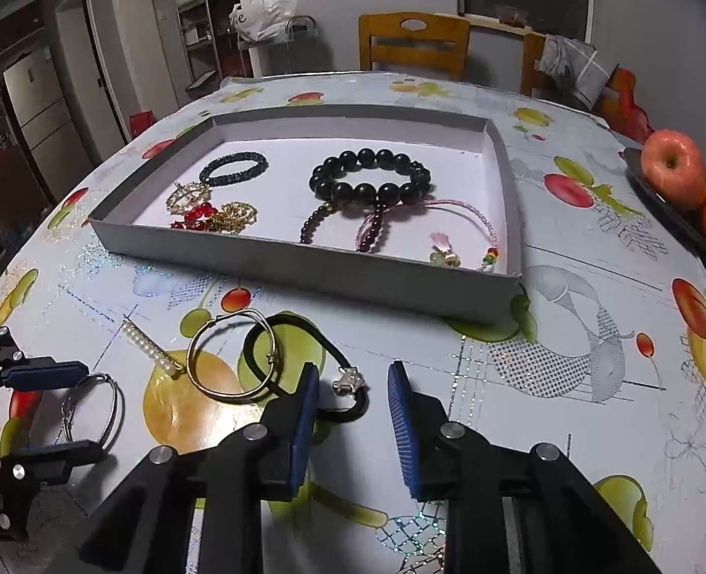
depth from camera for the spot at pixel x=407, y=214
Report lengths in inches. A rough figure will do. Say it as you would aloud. Eight inches.
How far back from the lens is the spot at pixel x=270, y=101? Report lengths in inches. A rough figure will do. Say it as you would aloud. Sixteen inches.
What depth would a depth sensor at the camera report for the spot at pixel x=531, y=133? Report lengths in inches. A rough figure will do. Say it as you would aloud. Twelve inches.
